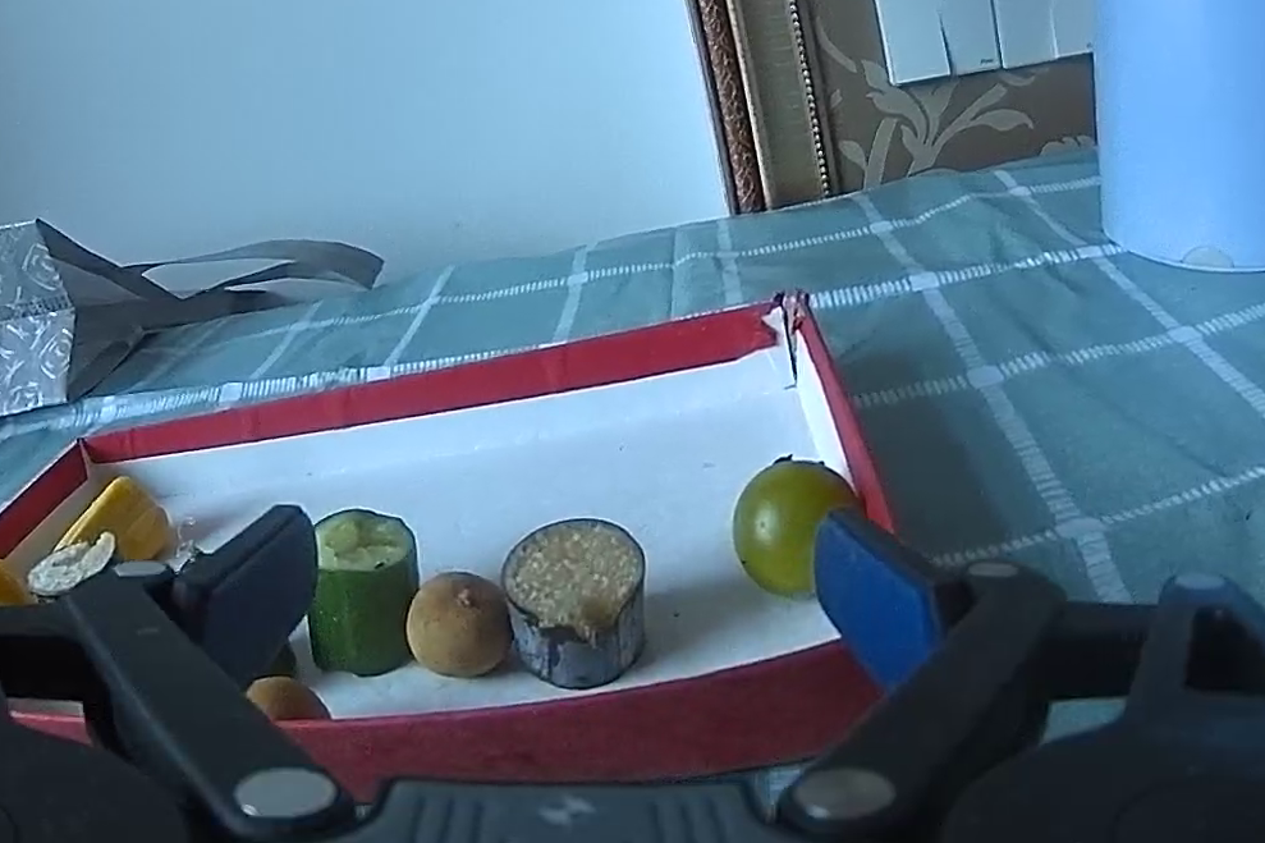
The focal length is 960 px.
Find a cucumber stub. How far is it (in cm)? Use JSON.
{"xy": [365, 589], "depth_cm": 24.5}
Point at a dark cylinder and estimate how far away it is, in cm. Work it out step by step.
Position in the image: (572, 601)
Edges: (511, 617), (643, 591)
Apparent span = √((643 − 511)² + (617 − 591)²) = 135 px
True span ≈ 3.2 cm
Depth = focal length × true span / apparent span = 960 × 3.2 / 135 = 22.8 cm
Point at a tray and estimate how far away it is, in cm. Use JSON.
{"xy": [550, 728], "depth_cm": 17.9}
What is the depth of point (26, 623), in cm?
7.9
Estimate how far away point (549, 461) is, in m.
0.344
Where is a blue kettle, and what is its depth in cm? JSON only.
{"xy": [1241, 10], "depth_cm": 32.8}
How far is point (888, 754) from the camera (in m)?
0.060
